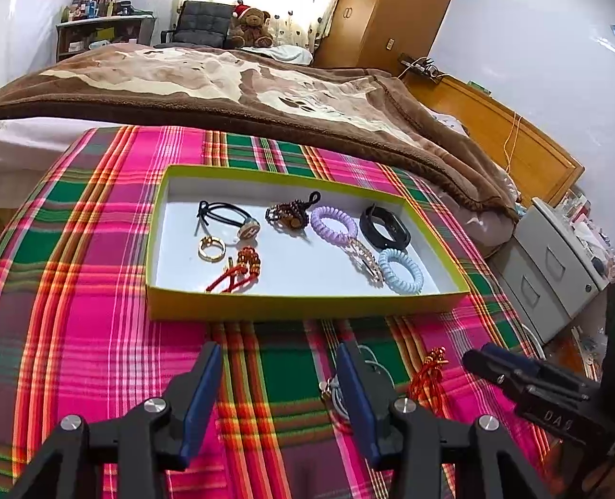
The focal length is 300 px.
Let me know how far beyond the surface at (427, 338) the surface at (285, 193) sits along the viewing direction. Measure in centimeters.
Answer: about 6.4cm
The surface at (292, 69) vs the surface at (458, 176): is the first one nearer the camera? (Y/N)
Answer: N
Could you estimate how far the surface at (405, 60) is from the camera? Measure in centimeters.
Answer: about 173.0cm
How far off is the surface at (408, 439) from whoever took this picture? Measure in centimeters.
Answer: about 6.2cm
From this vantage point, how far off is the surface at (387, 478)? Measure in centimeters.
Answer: about 13.9cm
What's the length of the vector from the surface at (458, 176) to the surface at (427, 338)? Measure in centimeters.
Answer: about 68.1cm
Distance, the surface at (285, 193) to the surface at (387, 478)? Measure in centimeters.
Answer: about 26.9cm
